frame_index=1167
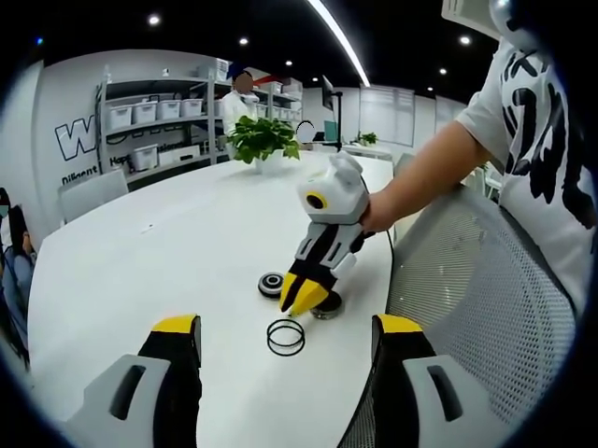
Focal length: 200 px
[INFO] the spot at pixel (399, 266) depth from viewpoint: 342 mm
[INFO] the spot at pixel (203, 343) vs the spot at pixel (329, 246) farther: the spot at pixel (329, 246)
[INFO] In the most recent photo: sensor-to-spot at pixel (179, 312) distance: 227 mm
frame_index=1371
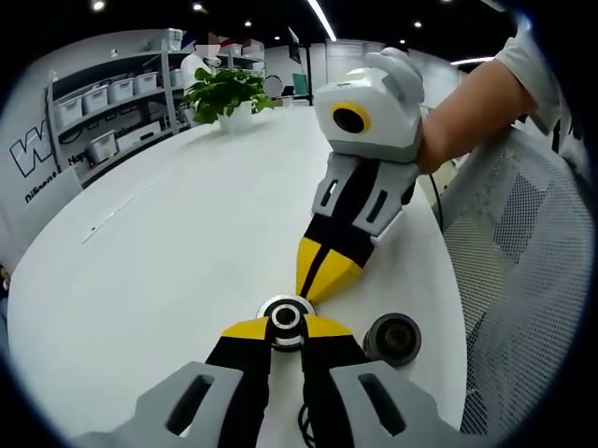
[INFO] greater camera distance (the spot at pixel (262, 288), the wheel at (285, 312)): the spot at pixel (262, 288)
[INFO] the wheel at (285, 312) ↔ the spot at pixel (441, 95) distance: 5849 mm
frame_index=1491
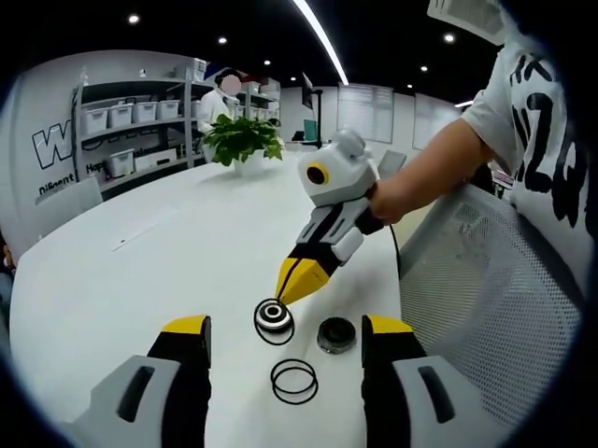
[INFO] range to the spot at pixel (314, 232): 221 mm
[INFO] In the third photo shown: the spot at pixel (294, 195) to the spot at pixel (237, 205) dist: 184 mm
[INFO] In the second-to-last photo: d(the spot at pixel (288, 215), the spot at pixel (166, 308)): 176 mm
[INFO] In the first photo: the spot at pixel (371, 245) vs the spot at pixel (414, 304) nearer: the spot at pixel (414, 304)
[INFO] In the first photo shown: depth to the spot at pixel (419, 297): 232 mm
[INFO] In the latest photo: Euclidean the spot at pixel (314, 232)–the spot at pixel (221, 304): 157 mm
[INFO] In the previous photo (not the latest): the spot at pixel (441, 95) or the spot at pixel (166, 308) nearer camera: the spot at pixel (166, 308)
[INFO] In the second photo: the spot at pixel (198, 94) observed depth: 537 mm
